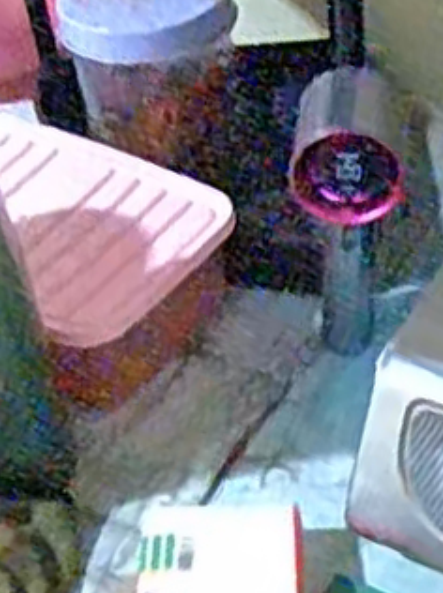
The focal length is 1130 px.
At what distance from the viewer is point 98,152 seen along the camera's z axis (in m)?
0.71

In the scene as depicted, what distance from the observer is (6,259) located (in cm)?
52.6

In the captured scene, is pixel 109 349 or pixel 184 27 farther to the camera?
pixel 184 27

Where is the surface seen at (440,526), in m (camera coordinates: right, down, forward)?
(0.098, 0.103, 0.497)

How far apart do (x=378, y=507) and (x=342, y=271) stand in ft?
0.60

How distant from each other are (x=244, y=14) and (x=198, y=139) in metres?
0.12

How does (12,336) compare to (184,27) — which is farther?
(184,27)

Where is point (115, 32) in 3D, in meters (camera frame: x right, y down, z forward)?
(-0.065, -0.162, 0.714)

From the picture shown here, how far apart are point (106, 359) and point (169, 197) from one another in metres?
0.12

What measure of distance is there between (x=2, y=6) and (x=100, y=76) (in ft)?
0.79

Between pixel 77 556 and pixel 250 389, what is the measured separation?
0.14 metres

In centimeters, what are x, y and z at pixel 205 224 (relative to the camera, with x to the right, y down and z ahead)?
(-0.9, -4.1, 64.9)

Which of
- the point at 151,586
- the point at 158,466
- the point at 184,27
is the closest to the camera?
the point at 151,586

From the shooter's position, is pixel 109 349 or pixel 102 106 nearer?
pixel 109 349

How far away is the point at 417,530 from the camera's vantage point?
0.50m

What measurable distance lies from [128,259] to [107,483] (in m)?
0.13

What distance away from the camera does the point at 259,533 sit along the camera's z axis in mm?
520

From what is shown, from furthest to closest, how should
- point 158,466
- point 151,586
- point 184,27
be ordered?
point 184,27
point 158,466
point 151,586

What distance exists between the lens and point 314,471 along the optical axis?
592 millimetres

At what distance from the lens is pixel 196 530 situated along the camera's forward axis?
530mm

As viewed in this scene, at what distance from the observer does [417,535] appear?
50.2 cm

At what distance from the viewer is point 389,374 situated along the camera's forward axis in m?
0.50

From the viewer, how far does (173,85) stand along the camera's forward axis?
731mm
